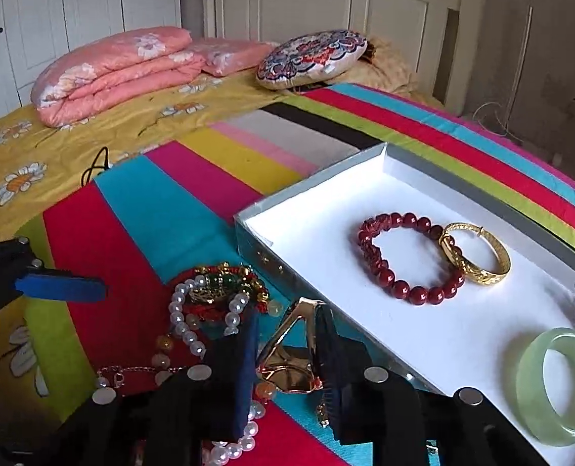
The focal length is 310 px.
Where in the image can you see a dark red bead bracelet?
(410, 259)

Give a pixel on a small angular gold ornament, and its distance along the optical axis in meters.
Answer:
(291,350), 0.123 meters

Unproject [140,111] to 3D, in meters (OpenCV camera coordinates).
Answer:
(-0.483, -0.403, 0.889)

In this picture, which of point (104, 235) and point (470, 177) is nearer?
point (104, 235)

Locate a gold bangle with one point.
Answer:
(478,254)

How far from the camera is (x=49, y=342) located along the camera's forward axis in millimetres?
149

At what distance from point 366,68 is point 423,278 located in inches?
35.73

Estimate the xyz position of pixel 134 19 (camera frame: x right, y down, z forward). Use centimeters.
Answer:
(-104.3, -147.6, 157.5)

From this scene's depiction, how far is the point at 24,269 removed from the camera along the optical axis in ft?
0.44

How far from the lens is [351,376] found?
7.9cm

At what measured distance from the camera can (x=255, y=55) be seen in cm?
123.5

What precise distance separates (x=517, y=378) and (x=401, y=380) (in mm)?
124

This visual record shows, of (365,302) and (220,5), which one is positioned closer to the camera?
(365,302)

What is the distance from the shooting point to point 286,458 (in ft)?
0.38

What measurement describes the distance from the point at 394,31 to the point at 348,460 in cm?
125.9

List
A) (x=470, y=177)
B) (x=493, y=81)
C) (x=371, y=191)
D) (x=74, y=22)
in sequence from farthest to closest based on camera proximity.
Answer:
(x=74, y=22)
(x=493, y=81)
(x=470, y=177)
(x=371, y=191)

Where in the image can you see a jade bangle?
[562,385]

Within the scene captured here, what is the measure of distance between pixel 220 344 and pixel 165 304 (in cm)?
10.0

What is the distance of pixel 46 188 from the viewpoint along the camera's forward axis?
563 millimetres

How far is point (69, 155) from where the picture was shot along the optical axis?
681 mm

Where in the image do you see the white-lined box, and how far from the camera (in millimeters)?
(385,153), 276 millimeters

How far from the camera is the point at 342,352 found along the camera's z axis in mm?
92
